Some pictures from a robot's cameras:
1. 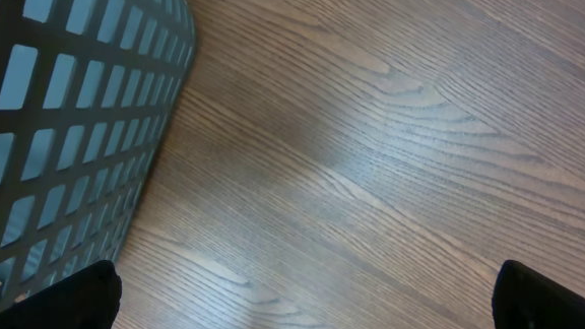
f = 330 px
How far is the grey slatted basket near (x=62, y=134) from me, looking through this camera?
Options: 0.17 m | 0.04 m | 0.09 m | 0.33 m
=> 0.17 m
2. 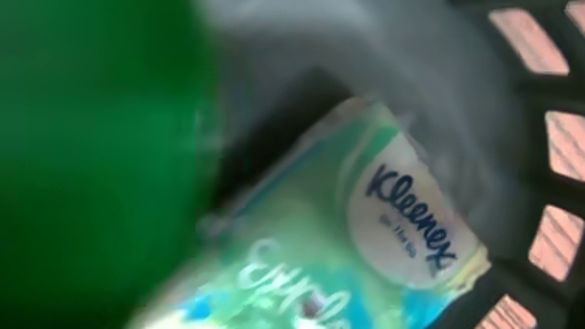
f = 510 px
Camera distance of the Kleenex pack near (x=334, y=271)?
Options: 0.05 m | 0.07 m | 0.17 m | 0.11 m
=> 0.11 m
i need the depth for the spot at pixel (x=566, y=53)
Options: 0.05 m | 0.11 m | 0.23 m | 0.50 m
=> 0.11 m
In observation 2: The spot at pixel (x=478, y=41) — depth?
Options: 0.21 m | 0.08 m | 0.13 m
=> 0.13 m
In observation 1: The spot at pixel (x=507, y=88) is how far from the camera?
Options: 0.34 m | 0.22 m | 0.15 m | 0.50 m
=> 0.34 m
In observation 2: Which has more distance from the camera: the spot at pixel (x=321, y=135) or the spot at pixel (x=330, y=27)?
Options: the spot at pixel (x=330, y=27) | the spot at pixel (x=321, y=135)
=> the spot at pixel (x=330, y=27)
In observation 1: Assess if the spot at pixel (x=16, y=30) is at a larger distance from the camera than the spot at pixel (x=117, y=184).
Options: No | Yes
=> No
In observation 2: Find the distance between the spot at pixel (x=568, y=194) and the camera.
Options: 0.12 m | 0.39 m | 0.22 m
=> 0.12 m
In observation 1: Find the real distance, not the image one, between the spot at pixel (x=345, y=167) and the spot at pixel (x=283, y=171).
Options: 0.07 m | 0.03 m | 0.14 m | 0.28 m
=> 0.07 m
